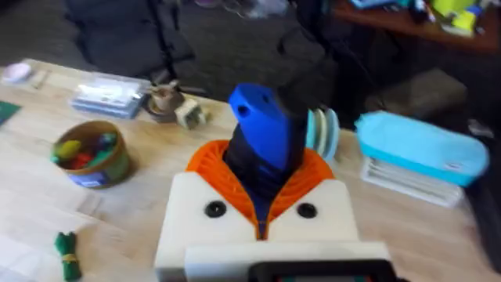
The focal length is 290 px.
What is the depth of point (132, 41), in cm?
169.4
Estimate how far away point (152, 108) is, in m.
0.777
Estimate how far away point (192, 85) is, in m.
2.194
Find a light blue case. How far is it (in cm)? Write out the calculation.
Position in the image: (439, 153)
Edges: (413, 170), (428, 123)
Apparent size = √((428 − 413)² + (170 − 123)²) = 49 px
Real size ≈ 9.9 cm
Distance = focal length × real size ÷ apparent size = 290 × 9.9 ÷ 49 = 58.6 cm
